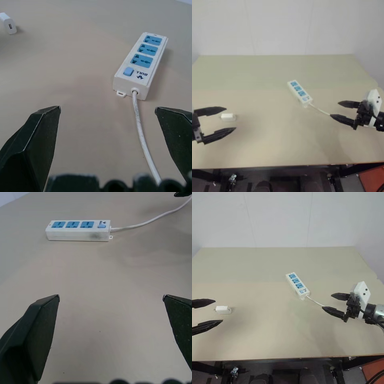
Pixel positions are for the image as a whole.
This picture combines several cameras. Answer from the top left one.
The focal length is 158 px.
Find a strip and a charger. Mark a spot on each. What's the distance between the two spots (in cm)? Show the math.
Strip: pixel (141, 66), depth ≈ 26.5 cm
Charger: pixel (7, 23), depth ≈ 38.6 cm
Gap across the image ≈ 32.2 cm
Depth gap = 38.6 - 26.5 = 12.1 cm
Total distance = √(gap across the image² + depth gap²) = √(32.2² + 12.1²) = 34.4 cm
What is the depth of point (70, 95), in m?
0.28
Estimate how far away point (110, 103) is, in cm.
27.6
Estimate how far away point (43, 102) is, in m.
0.27
